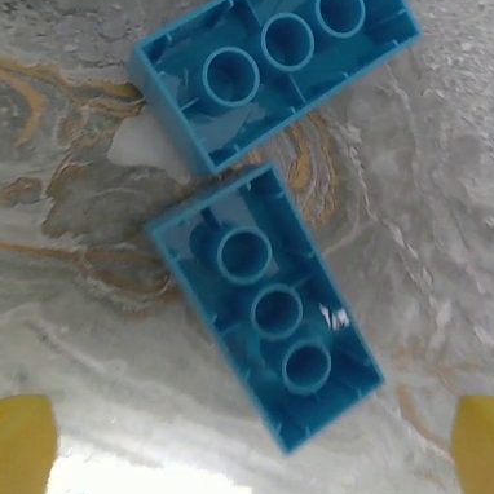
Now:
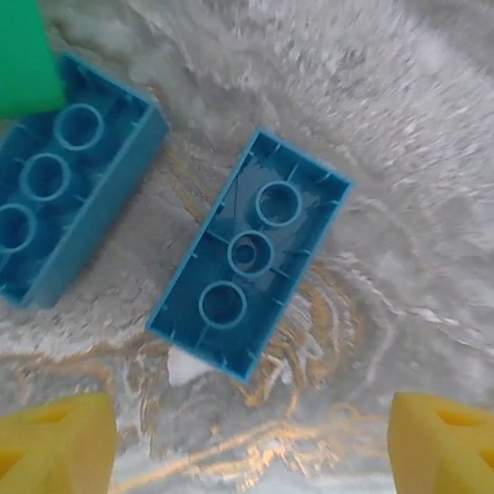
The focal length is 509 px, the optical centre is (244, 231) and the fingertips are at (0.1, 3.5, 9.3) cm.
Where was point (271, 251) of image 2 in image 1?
[309, 51]
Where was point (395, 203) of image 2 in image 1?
[419, 108]
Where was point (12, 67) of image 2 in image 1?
out of view
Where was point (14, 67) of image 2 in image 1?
out of view
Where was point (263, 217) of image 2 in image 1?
[318, 12]
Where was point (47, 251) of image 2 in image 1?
out of view
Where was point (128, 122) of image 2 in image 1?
out of view
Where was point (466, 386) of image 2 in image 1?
[396, 323]
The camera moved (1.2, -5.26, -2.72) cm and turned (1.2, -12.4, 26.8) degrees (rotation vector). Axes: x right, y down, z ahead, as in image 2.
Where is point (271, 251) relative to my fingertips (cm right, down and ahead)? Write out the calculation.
In image 1: (309, 51)
Lens distortion: small
With the camera's turn undone = (309, 51) rotated by (-1.2, 12.4, -26.8) degrees = (330, 21)
Parallax in y = 21 - 251 = -230 px
Pixels from centre = 21 - 231 = -210 px
Depth = (focal length * move down - pixels from centre * move ahead) / parallax = (509 * (-5.26) - (-210) * (-2.72)) / (-230) = (-2677.34 - 571.2) / (-230) = -3248.54 / (-230) = 14.1 cm
Right of the camera = (x - centre x) * depth / focal length = (271 - 244) * 14.1 / 509 = 0.7 cm
Down from the camera = (y - centre y) * depth / focal length = (251 - 231) * 14.1 / 509 = 0.6 cm
From the fingertips = (right, down, depth) - fingertips = (0.7, 0.6, 14.1) - (0.1, 3.5, 9.3) = (0.6, -2.9, 4.8) cm
Between the fingers? no
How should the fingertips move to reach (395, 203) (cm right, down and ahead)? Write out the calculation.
In image 1: (419, 108)
Lens distortion: small
With the camera's turn undone = (419, 108) rotated by (-1.2, 12.4, -26.8) degrees = (466, 11)
Parallax in y = 11 - 203 = -192 px
Pixels from centre = 11 - 231 = -220 px
Depth = (focal length * move down - pixels from centre * move ahead) / parallax = (509 * (-5.26) - (-220) * (-2.72)) / (-192) = (-2677.34 - 598.4) / (-192) = -3275.74 / (-192) = 17.1 cm
Right of the camera = (x - centre x) * depth / focal length = (395 - 244) * 17.1 / 509 = 5.1 cm
Down from the camera = (y - centre y) * depth / focal length = (203 - 231) * 17.1 / 509 = -0.9 cm
From the fingertips = (right, down, depth) - fingertips = (5.1, -0.9, 17.1) - (0.1, 3.5, 9.3) = (5.0, -4.4, 7.8) cm
Between the fingers? no
